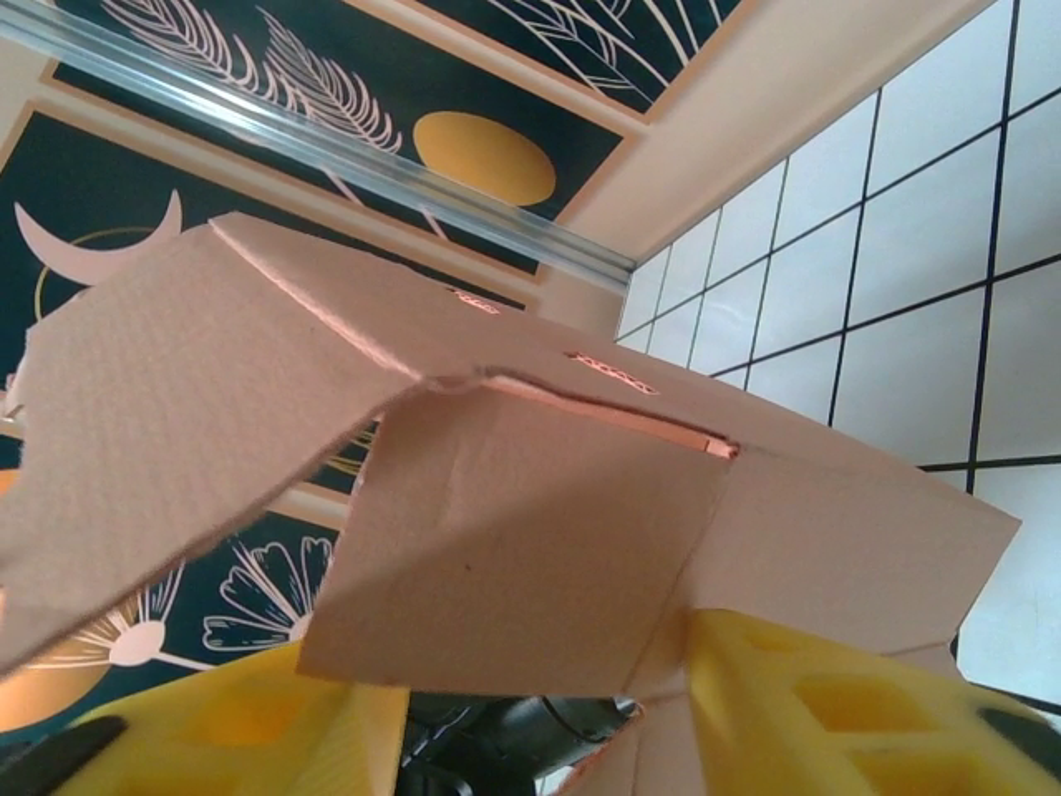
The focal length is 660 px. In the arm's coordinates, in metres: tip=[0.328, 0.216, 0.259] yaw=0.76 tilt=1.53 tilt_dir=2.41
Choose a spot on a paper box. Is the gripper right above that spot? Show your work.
Paper box: at (566, 490)
Spot straight below the gripper: (649, 678)
Offset right in the image ≈ 0.029 m (as if seen from straight overhead; perspective puts the point's pixel left of the landing spot)
Offset up in the image ≈ -0.003 m
Image right, in the arm's axes = (cos(yaw), sin(yaw)) = (cos(0.76), sin(0.76)) = (0.725, 0.689)
Image up, in the arm's axes = (-sin(yaw), cos(yaw)) = (-0.689, 0.725)
Move = offset right * image right + offset up * image up = 0.029 * (0.725, 0.689) + (-0.003) * (-0.689, 0.725) = (0.023, 0.018) m
Goal = tip + move = (0.328, 0.216) + (0.023, 0.018) = (0.351, 0.234) m
Distance to move = sqrt(0.023^2 + 0.018^2) = 0.029 m
Lined up (within 0.02 m)? 0.029 >= 0.02, so no
